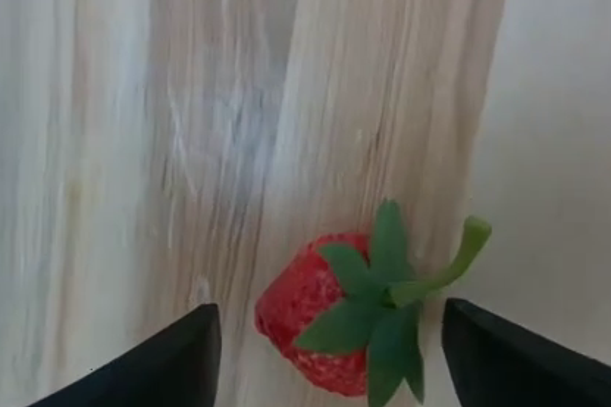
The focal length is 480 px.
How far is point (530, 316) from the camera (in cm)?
11.0
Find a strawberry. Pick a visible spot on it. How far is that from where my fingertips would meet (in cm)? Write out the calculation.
Where the fingertips would meet: at (329, 323), depth ~ 11.0 cm
Strawberry: at (337, 309), depth ~ 10.0 cm
Forward = object depth - fingertip depth = 10.0 - 11.0 = -1.0 cm
Right of the fingertips ~ 0.1 cm
Down from the fingertips ~ -0.5 cm
Straight-line distance = sqrt(forward**2 + right**2 + down**2) = sqrt((-1.0)**2 + 0.1**2 + (-0.5)**2) = 1.1 cm
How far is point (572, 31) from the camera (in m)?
0.099
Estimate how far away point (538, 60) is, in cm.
10.1
